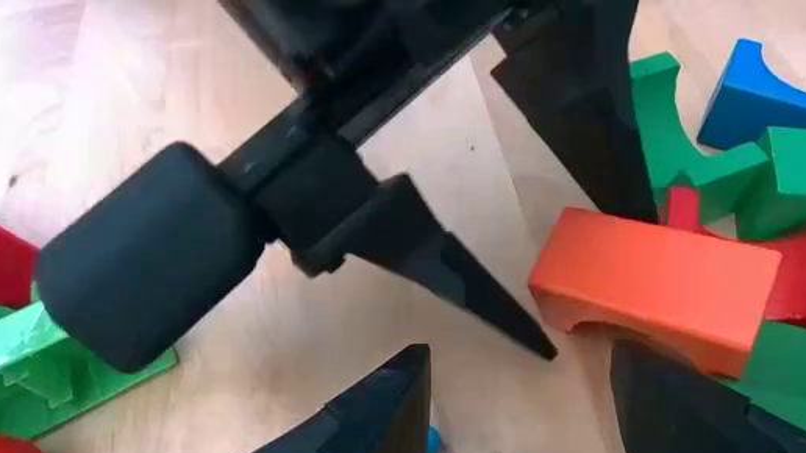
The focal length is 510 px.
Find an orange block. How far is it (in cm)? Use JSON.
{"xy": [675, 283], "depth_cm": 12.7}
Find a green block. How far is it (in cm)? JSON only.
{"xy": [723, 172], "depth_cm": 16.0}
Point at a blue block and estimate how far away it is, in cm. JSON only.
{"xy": [755, 102], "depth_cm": 18.0}
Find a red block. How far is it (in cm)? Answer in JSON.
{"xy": [2, 255], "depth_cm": 15.9}
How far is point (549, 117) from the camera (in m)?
0.152
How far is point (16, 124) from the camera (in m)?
0.223
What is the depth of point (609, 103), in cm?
13.2
